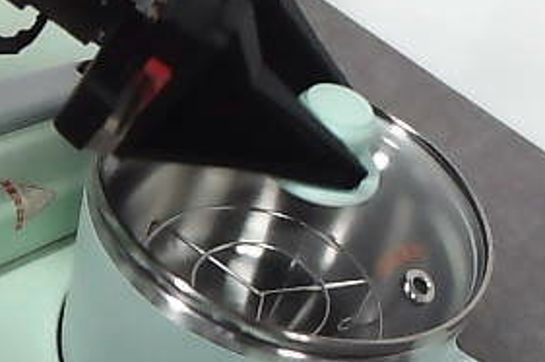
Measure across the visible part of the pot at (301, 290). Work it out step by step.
Actual span ~ 16.3 cm
Edges: (65, 310), (487, 276)
Span in pixels = sqrt((487 - 65)**2 + (310 - 276)**2) = 423 px
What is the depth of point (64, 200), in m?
0.384
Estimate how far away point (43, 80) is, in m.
0.361
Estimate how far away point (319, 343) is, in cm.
28.3
